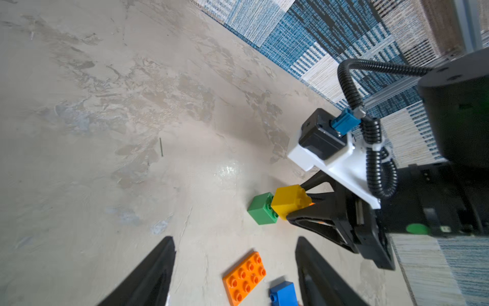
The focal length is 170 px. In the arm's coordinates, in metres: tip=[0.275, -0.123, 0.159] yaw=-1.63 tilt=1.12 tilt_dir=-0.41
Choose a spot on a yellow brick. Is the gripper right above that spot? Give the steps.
Yellow brick: pixel (288, 201)
Where the gripper would land: (165, 252)
Error right in the image ≈ 0.128 m
Error up in the image ≈ 0.055 m
Image right, in the arm's axes = (cos(yaw), sin(yaw)) = (cos(-1.63), sin(-1.63)) = (-0.059, -0.998)
Image up, in the arm's axes = (-sin(yaw), cos(yaw)) = (0.998, -0.059)
Move = error right × image right + error up × image up = 0.128 × (-0.059, -0.998) + 0.055 × (0.998, -0.059) = (0.047, -0.131) m
Goal = tip + move = (0.275, -0.123) + (0.047, -0.131) = (0.322, -0.254) m
Length of the move = √(0.047² + (-0.131)²) = 0.139 m
Lined up (within 0.02 m)? 0.139 ≥ 0.02, so no
